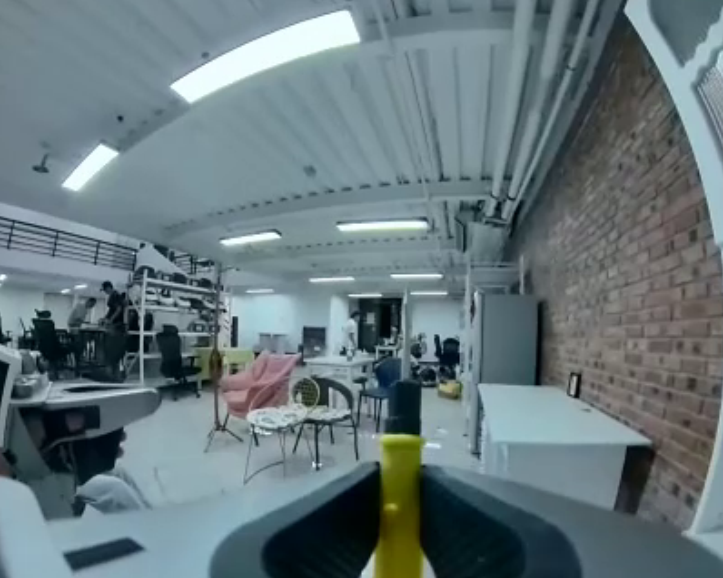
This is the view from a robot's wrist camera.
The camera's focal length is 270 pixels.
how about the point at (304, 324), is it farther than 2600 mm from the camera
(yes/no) yes
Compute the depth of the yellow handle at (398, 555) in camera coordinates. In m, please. approximately 0.077 m
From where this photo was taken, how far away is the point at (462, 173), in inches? approximately 112.5 in
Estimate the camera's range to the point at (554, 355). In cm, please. approximately 172.1 cm
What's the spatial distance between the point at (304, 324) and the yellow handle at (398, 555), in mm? approximately 4698 mm
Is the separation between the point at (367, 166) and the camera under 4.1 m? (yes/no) yes
